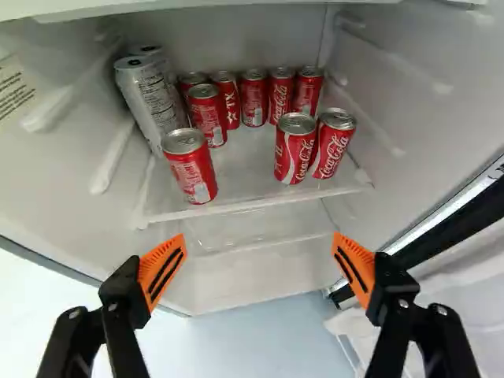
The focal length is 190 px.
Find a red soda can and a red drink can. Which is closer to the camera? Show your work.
Red soda can: pixel (186, 151), depth ≈ 22.7 cm
Red drink can: pixel (253, 83), depth ≈ 36.4 cm
Depths: 22.7 < 36.4
Answer: red soda can
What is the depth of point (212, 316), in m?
0.544
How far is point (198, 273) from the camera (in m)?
0.583
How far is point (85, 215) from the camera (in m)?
0.197
